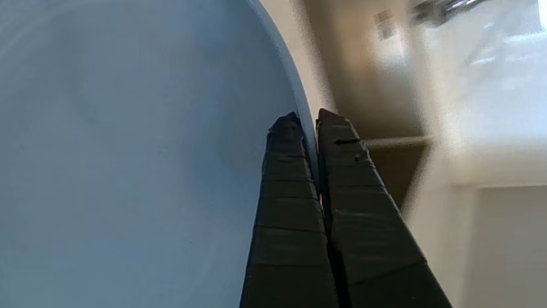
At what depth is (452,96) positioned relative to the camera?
2.843 ft

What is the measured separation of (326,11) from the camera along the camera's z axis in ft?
2.66

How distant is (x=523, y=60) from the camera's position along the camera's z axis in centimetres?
75.9

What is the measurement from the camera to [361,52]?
815 millimetres

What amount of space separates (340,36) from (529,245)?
1.696 feet

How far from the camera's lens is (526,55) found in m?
0.75

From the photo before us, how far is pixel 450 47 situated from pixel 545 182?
35.0cm

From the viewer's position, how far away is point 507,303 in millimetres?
637

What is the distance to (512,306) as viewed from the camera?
0.63 meters

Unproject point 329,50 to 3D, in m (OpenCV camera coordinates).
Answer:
(0.116, -0.212, 0.847)

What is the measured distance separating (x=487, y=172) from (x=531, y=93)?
207 millimetres

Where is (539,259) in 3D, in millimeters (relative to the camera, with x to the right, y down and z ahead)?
(449, 177, 692)

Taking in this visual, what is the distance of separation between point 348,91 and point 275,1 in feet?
1.78

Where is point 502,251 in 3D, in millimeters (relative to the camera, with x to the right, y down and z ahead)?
(409, 174, 733)

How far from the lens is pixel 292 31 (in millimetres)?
374

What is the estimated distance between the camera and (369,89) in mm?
846
